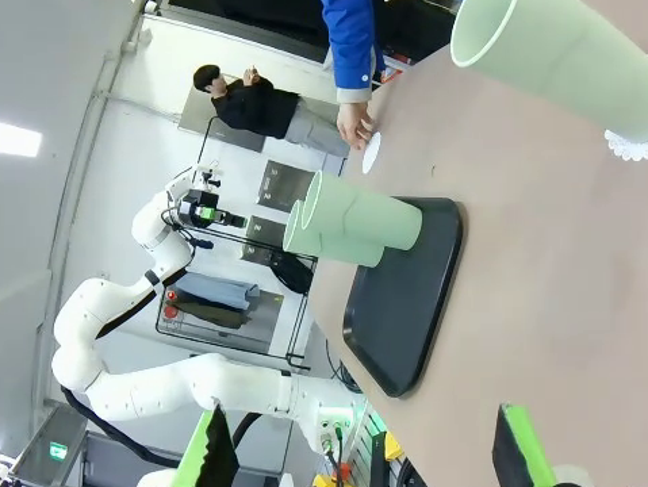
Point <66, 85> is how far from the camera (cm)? approx. 313.8 centimetres
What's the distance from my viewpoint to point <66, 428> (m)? approx. 4.185 metres
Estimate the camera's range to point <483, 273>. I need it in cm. approx. 49.7 centimetres
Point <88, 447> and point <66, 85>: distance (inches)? approx. 136.0 inches
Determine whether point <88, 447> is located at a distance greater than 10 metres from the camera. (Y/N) N
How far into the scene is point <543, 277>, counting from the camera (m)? approx. 0.399 metres
